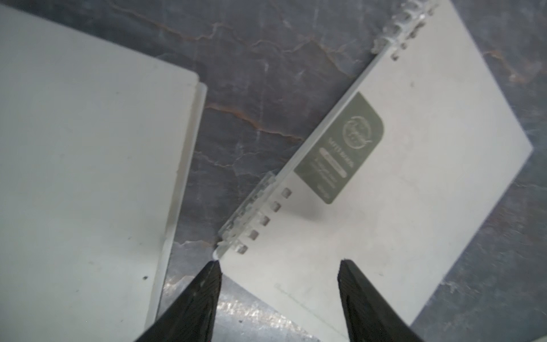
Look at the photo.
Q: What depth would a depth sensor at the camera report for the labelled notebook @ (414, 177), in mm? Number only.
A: 138
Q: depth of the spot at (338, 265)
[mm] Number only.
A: 135
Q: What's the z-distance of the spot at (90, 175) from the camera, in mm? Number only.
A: 97
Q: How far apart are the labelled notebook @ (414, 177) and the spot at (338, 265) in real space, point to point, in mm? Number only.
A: 81
